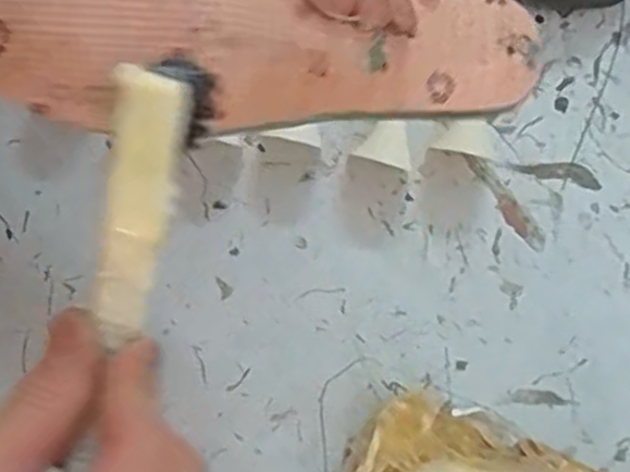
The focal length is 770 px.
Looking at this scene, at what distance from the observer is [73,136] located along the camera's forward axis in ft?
1.72

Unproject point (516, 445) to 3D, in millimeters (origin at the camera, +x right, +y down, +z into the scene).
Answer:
(128, 134, 525)

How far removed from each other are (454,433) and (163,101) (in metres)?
0.36

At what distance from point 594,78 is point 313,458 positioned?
344 mm

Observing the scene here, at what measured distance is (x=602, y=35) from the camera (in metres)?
0.59

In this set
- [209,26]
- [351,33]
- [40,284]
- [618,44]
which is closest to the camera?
[209,26]

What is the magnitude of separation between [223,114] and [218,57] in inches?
0.73

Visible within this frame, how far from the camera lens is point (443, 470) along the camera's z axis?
48.1 cm

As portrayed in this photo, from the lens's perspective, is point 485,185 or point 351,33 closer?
point 351,33

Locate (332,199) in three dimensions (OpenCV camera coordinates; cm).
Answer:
(1.2, -2.6, 54.5)

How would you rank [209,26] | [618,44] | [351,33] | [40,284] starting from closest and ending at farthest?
1. [209,26]
2. [351,33]
3. [40,284]
4. [618,44]

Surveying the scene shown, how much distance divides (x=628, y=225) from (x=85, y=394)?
1.481ft

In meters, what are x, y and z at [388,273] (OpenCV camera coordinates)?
(0.050, 0.025, 0.541)

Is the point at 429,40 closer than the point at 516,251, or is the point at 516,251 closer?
the point at 429,40

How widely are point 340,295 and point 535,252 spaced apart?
142 millimetres

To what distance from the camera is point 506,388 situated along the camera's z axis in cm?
53.6

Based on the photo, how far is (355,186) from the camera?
1.798 feet

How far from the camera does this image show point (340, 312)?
533mm

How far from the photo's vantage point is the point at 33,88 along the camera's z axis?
24.2cm

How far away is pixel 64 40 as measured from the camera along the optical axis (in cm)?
23.8

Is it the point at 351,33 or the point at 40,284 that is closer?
the point at 351,33

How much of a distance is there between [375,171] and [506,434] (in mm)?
193

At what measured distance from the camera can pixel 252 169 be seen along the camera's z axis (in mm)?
543
